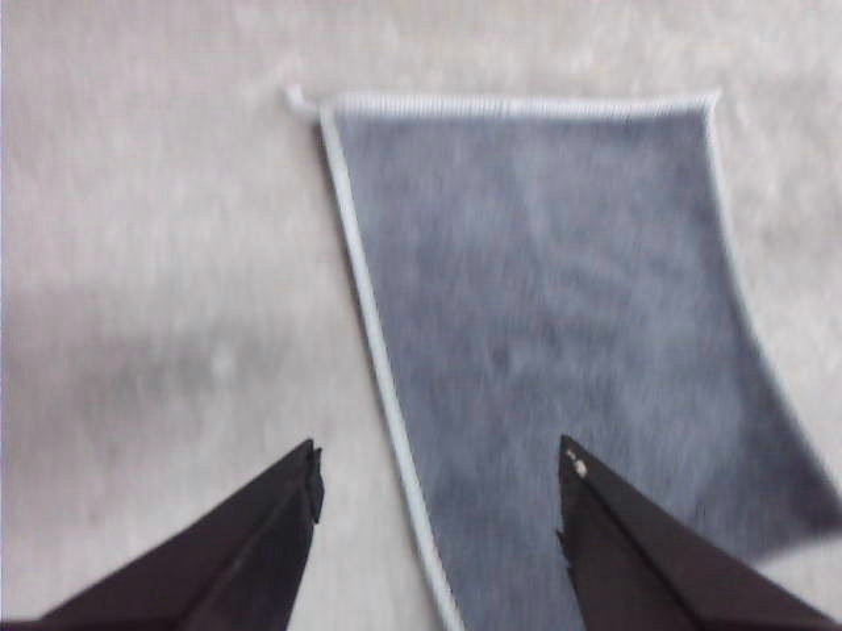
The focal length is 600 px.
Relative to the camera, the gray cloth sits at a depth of 282 mm.
